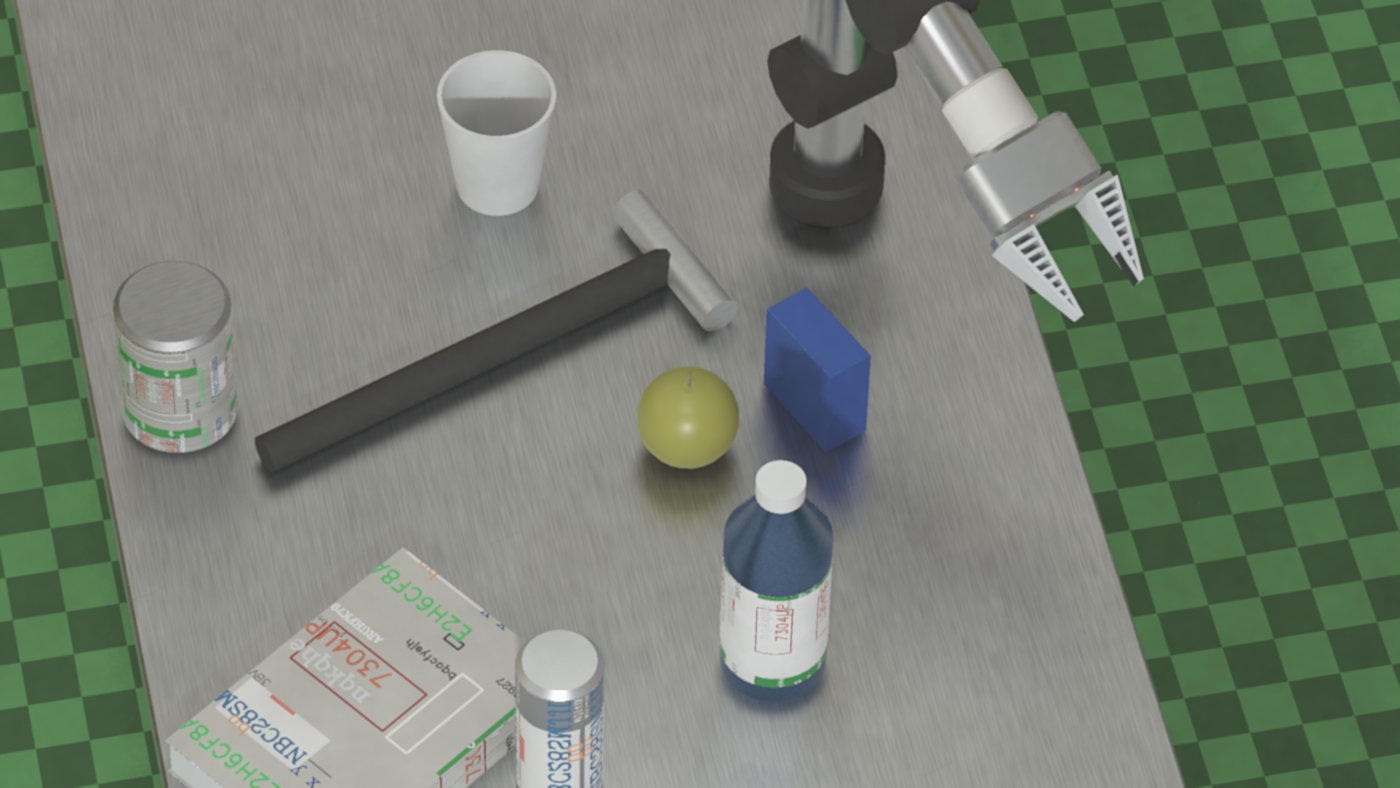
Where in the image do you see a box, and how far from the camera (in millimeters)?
(816,369), 3913 millimeters

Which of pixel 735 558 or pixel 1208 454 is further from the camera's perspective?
pixel 1208 454

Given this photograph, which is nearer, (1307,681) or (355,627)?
(355,627)

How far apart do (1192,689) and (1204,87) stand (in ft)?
2.034

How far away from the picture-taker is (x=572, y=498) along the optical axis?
3934 millimetres

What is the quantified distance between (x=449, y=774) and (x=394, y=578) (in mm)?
150

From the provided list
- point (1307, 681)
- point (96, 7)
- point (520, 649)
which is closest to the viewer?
point (520, 649)

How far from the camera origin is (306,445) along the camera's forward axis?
3.934m

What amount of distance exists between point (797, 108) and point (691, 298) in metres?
0.140

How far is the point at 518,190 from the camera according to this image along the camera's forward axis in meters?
4.061

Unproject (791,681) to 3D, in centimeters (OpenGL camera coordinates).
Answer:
(5.6, -17.7, -382.4)

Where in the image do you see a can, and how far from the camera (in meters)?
(176, 356), 3.871 meters

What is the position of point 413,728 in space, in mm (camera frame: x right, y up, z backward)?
(-174, -204, -3780)

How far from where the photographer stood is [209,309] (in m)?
3.883

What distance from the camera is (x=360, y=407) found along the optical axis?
3.947 m

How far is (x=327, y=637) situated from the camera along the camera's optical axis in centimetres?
382.2

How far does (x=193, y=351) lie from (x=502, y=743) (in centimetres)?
31.8

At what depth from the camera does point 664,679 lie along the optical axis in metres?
3.847

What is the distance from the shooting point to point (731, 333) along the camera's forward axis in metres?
4.021
